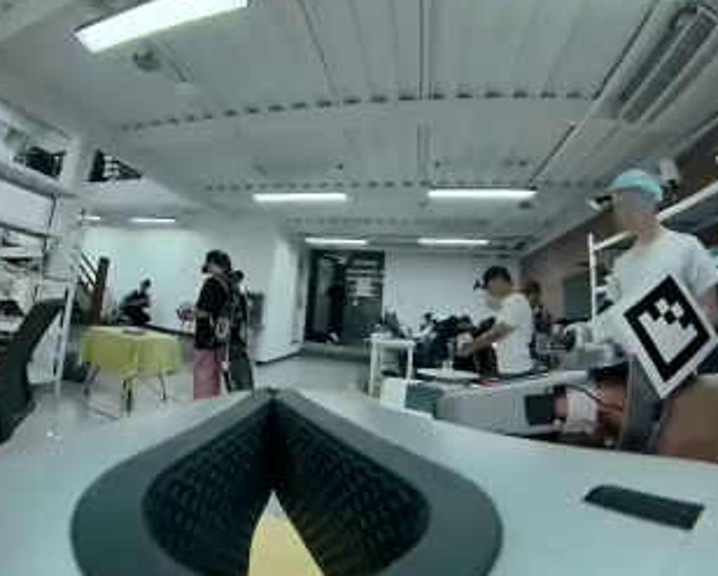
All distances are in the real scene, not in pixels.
The straight-line distance between point (127,194) and point (50,390) is 339 centimeters.
Point (325,94) appears at a camera distance of 284 centimeters.
Of point (483,138) and point (127,194), the more distant from the viewpoint is point (127,194).
As the crow flies, point (483,138) to point (576,201) is 258 centimeters.
The distance of point (493,250) from point (78,99) is about 655 centimeters.
Comparing point (50,390) and point (576,201), the more distant object is point (576,201).
Point (78,99) lies at roughly 253 centimeters from the camera.
